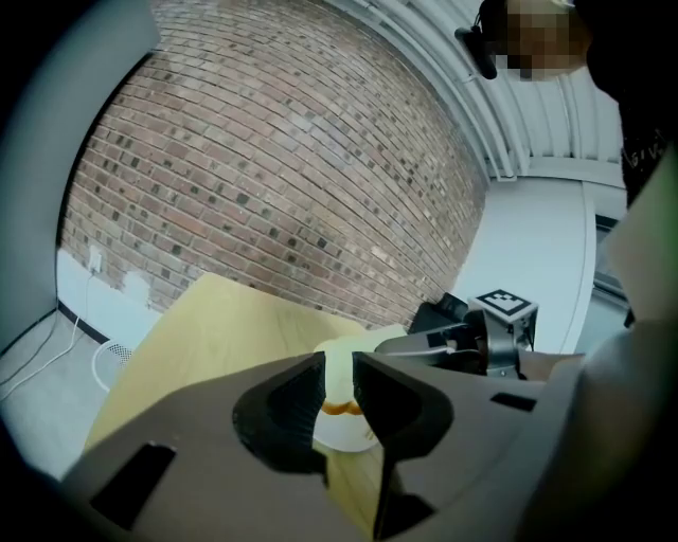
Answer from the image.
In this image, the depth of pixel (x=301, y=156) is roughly 59.6 centimetres.
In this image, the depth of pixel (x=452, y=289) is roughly 138.3 centimetres.
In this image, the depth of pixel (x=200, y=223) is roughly 51.2 centimetres.
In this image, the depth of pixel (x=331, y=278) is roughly 81.2 centimetres.
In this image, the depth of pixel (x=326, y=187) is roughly 68.0 centimetres.
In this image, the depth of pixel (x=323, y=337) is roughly 42.2 centimetres.
